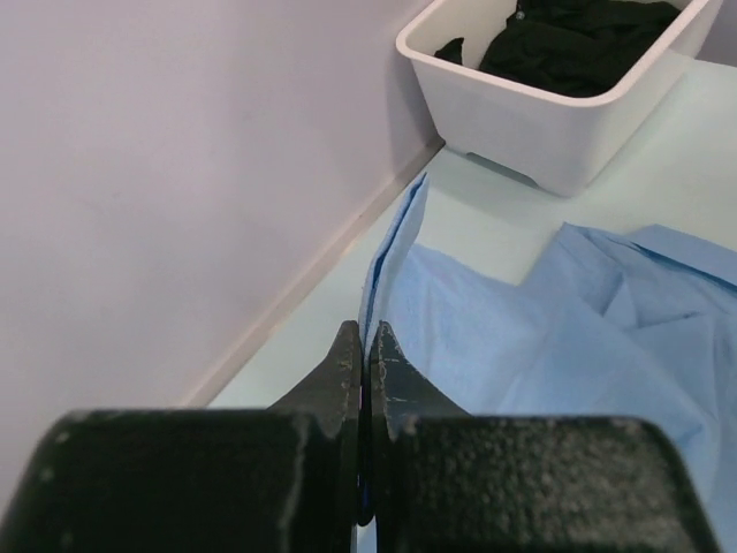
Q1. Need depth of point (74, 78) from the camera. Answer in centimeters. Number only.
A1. 32.6

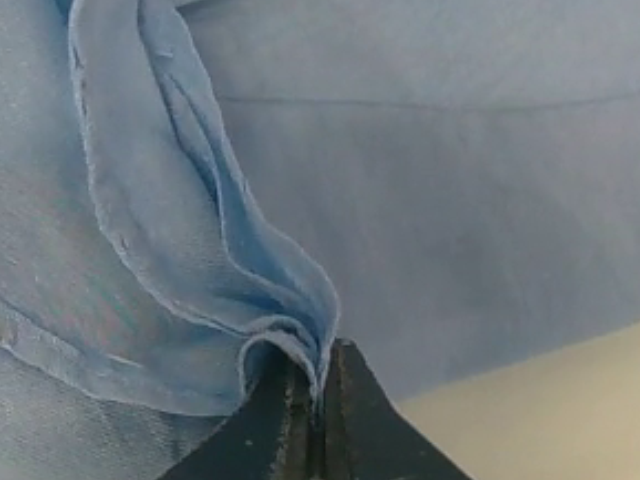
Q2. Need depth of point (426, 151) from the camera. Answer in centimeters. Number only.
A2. 20.6

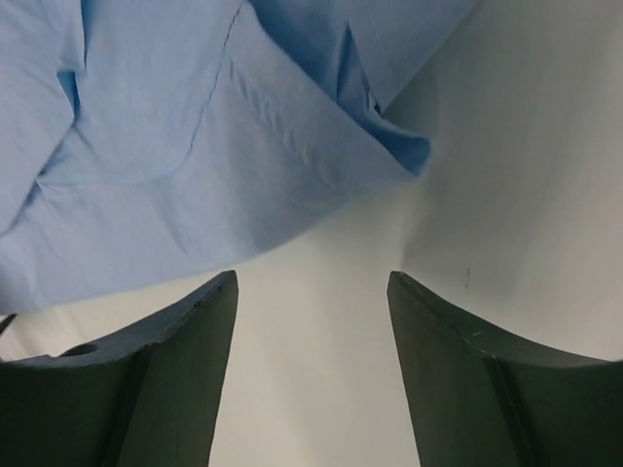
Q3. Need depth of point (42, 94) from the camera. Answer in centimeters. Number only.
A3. 18.9

